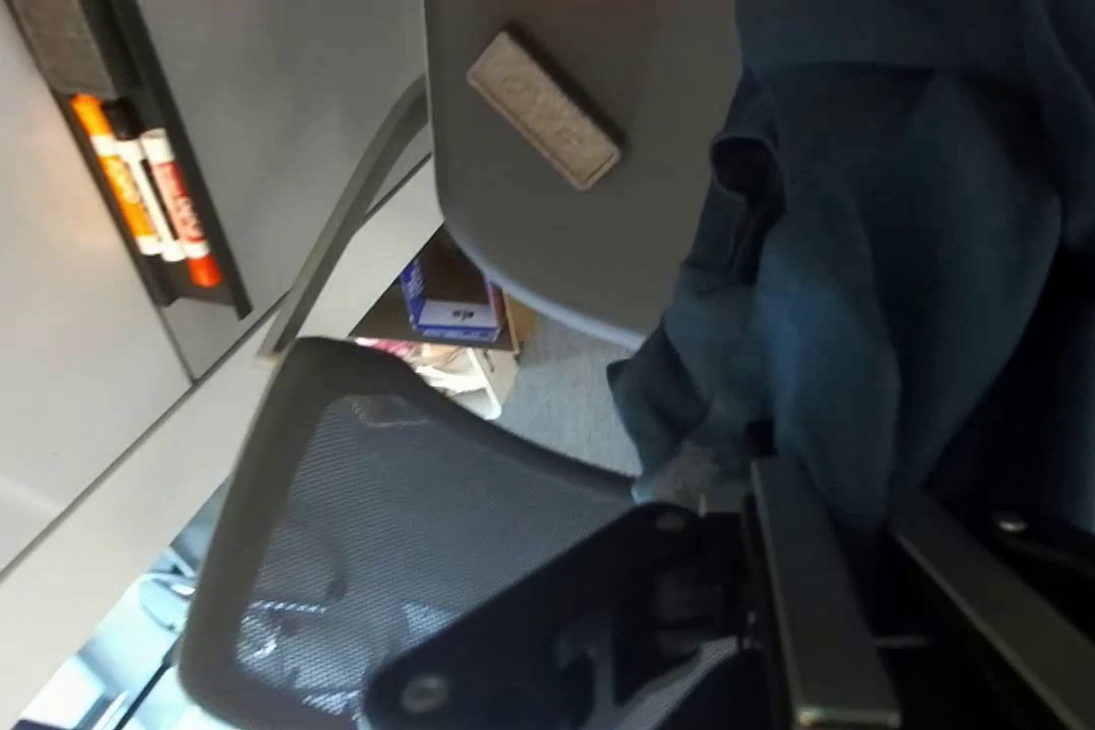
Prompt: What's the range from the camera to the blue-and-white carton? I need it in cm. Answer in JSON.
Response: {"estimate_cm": 150.2}

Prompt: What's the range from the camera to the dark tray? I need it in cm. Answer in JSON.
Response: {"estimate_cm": 52.5}

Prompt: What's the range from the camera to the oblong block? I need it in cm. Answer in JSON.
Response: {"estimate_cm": 58.2}

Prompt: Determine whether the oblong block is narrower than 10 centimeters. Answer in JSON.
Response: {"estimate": true}

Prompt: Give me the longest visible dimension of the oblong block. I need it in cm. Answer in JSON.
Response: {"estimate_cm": 12.9}

